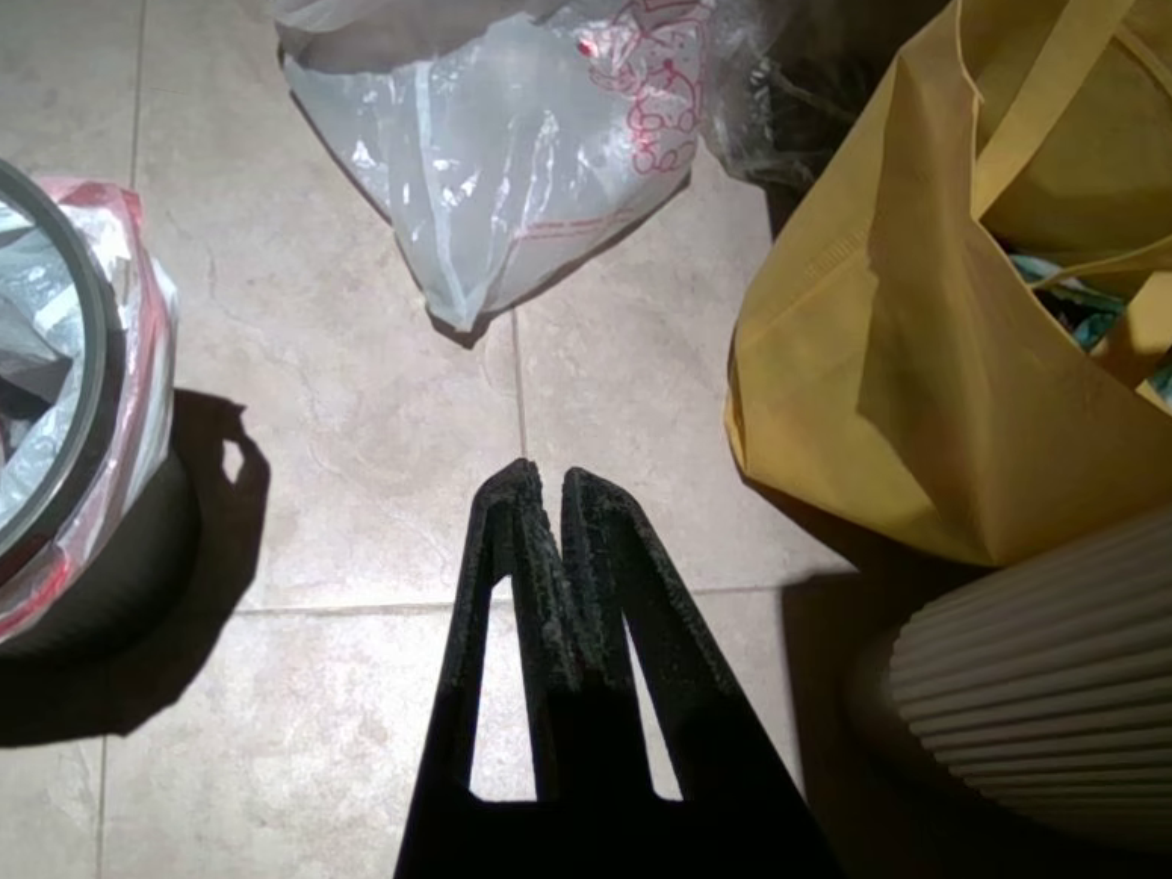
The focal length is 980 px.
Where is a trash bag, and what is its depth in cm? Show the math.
Location: (499, 105)
Opposite edges: (337, 160), (691, 160)
Size in pixels = 691 - 337 = 354 px
Real size ≈ 26.6 cm
Distance from the camera = focal length · real size / size in pixels = 980 · 26.6 / 354 = 73.6 cm
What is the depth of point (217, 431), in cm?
71.8
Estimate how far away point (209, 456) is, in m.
0.713
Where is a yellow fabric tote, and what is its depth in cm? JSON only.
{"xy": [1071, 135], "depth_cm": 48.1}
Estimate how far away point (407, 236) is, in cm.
72.1
